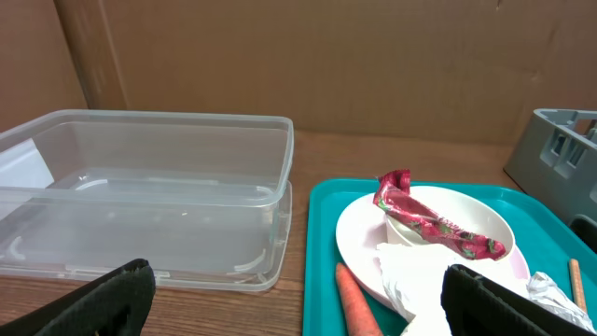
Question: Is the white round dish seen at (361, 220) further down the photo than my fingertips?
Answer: No

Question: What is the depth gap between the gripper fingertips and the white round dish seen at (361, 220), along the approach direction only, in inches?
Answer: Around 8.8in

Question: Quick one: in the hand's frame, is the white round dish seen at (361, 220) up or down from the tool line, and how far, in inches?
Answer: Down 5.5in

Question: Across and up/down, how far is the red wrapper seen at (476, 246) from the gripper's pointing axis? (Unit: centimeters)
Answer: Right 16.4cm, then down 11.6cm

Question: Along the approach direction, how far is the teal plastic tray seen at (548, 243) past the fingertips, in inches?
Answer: Around 8.0in

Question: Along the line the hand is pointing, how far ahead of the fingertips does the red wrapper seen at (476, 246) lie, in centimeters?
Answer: Around 14.8cm

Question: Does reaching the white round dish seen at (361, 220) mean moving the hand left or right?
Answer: Right

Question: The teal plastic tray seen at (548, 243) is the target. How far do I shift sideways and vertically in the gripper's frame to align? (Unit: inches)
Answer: Right 11.3in, then down 6.2in

